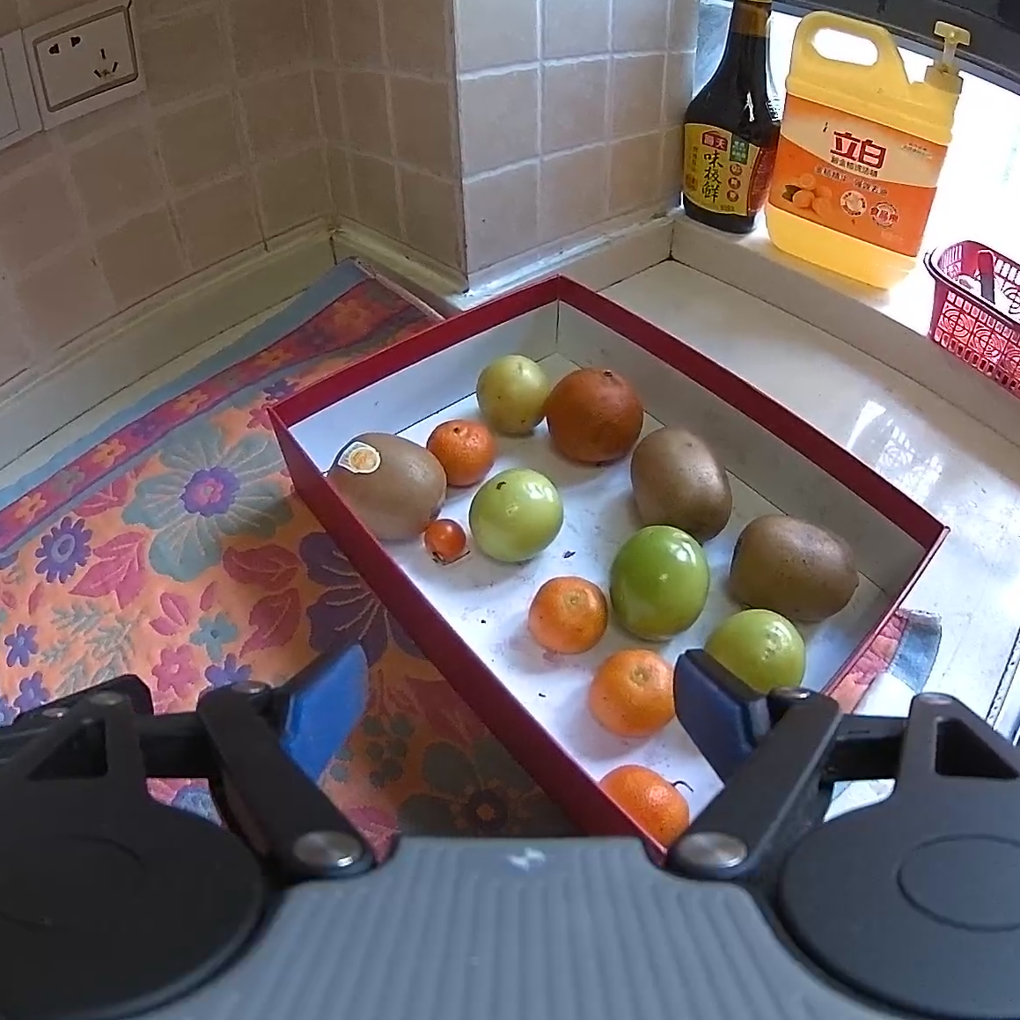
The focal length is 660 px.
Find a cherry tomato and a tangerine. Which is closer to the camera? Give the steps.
Cherry tomato: at (443, 537), depth ≈ 34.8 cm
Tangerine: at (566, 608), depth ≈ 30.5 cm
Depths: 30.5 < 34.8
Closer: tangerine
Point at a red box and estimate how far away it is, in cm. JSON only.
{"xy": [879, 521], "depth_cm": 31.7}
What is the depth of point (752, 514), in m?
0.38
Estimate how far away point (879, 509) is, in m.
0.31
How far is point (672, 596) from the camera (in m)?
0.30
